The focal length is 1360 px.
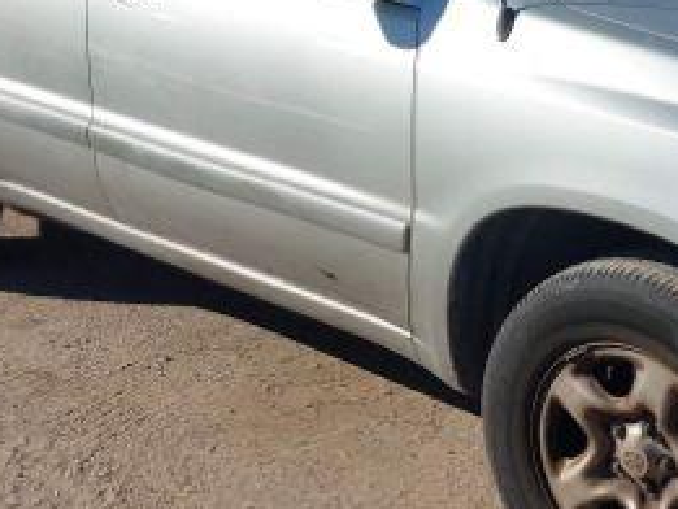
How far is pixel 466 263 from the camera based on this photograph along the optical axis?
115 inches

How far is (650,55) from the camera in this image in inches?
99.6

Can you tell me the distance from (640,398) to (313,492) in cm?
101

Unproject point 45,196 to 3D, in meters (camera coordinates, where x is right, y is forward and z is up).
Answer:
(-0.84, 4.10, 0.17)

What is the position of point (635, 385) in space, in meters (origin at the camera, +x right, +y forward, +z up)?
(0.57, 2.62, -0.26)

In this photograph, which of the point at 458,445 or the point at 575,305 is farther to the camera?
the point at 458,445

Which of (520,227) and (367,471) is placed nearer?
(520,227)

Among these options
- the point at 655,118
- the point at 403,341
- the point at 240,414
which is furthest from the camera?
the point at 240,414

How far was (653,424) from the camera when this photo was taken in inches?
103

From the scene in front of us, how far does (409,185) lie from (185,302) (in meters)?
1.69

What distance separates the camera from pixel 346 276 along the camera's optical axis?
3.21 m

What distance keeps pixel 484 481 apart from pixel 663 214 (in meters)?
1.13

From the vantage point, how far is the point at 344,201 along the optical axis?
3.11m

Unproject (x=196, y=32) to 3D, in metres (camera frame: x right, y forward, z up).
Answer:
(-0.34, 3.36, 0.54)

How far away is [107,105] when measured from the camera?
3.68 m

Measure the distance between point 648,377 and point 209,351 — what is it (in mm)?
1805

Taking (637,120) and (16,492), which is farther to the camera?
(16,492)

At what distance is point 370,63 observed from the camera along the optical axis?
2967mm

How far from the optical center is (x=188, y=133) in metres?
3.46

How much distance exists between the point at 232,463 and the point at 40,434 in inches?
21.2

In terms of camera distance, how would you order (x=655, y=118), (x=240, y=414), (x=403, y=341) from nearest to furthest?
(x=655, y=118) → (x=403, y=341) → (x=240, y=414)

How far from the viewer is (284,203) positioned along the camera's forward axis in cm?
326

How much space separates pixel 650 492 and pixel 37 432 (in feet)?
5.65
